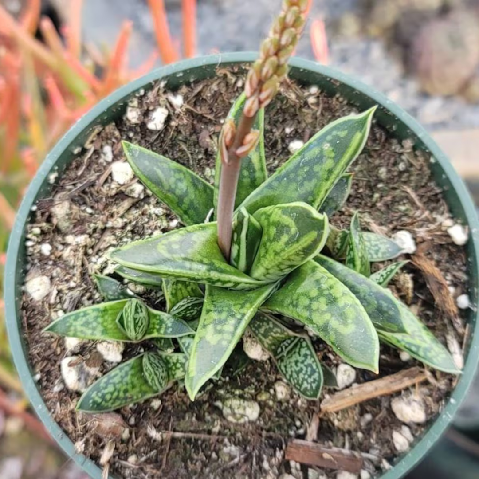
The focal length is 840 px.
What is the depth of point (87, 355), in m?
0.20
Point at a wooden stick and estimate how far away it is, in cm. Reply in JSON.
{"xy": [372, 389], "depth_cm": 20.0}
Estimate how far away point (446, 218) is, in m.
0.21
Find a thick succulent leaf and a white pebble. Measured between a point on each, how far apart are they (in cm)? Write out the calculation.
Thick succulent leaf: at (185, 258), depth: about 17.0 cm
White pebble: at (239, 410), depth: about 20.2 cm
Difference across the image: about 3.9 cm
Depth difference = 20.2 - 17.0 = 3.2 cm
Distance = sqrt(difference across the image^2 + depth difference^2) = sqrt(3.9^2 + 3.2^2) = 5.0 cm
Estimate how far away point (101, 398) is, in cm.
18.9
